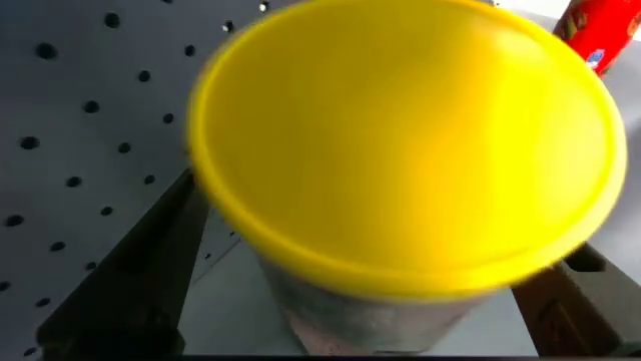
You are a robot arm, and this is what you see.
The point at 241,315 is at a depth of 24.2 cm.
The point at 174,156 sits 20.1 cm from the camera.
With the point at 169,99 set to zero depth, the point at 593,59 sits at 13.3 cm.
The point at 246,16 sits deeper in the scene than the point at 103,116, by 2.9 cm.
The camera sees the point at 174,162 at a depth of 20.3 cm.
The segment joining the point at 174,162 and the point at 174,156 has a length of 0.4 cm.
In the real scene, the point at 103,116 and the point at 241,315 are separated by 16.0 cm, point to point.
